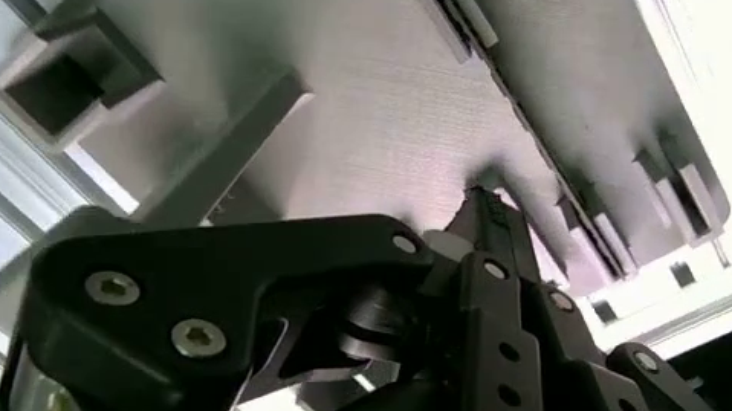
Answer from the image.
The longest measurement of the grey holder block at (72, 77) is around 5 centimetres.
